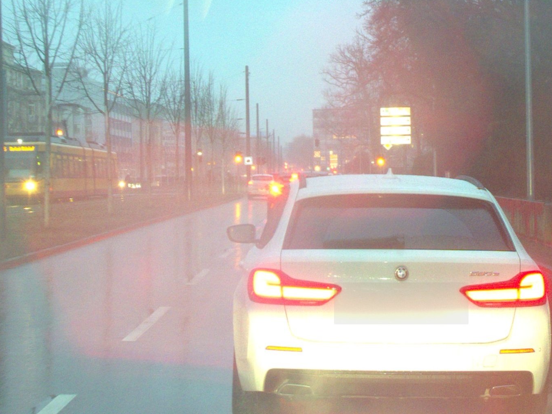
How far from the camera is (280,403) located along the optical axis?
7.13 m

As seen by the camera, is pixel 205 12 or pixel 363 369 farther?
pixel 205 12

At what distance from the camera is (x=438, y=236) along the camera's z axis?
23.4ft

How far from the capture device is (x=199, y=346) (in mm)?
7140

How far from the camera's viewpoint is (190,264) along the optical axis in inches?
282

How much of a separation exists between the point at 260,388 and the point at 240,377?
112mm

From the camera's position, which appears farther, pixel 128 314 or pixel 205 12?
pixel 205 12

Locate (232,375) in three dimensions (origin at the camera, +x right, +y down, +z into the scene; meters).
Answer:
(-0.22, 0.85, 7.09)

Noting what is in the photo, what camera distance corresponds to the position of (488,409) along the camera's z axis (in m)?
7.02

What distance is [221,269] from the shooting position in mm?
7168

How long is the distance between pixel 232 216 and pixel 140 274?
55 centimetres

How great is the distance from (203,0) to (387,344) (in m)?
10.4

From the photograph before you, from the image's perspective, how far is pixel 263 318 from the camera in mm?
7174

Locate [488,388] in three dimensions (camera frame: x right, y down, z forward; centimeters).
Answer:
(107, 91, 706)

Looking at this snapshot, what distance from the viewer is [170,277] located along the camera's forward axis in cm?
716

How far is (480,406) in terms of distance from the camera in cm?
704

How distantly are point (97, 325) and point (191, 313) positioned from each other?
60cm

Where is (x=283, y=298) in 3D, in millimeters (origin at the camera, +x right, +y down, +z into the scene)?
(40, 466, 7154)

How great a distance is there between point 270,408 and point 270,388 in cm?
10

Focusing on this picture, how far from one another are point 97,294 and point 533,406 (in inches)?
89.0
